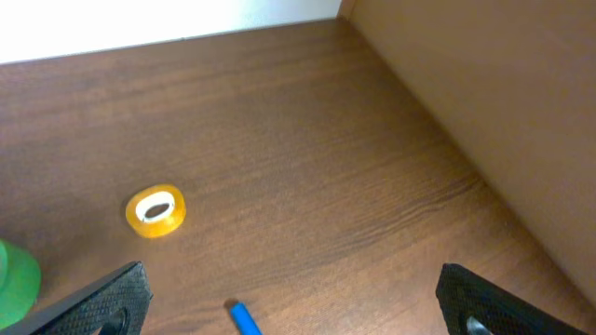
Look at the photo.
How far should the hand move laterally to line up with the yellow tape seen at (x=156, y=209) (cm)? Use signs: + is left.
+15.6
What distance along the pointing axis separates the jaws from the yellow tape seen at (x=156, y=209) (cm)?
21.3
